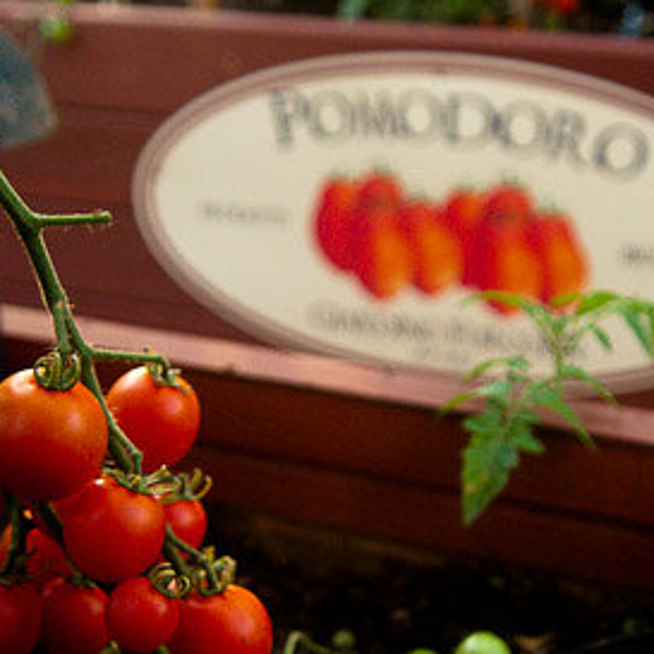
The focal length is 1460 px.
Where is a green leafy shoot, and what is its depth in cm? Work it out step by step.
Pixel: (547, 391)
Endpoints: (461, 506), (631, 298)
Span in the image = sqrt((631 - 461)^2 + (506 - 298)^2) = 269 px
True span: about 10.2 cm
Distance from the camera = focal length * true span / span in the image = 1460 * 10.2 / 269 = 55.4 cm
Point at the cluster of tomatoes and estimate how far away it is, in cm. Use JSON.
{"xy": [135, 607], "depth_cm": 36.9}
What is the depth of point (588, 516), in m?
0.599
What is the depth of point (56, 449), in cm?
34.1
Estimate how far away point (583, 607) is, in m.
0.620
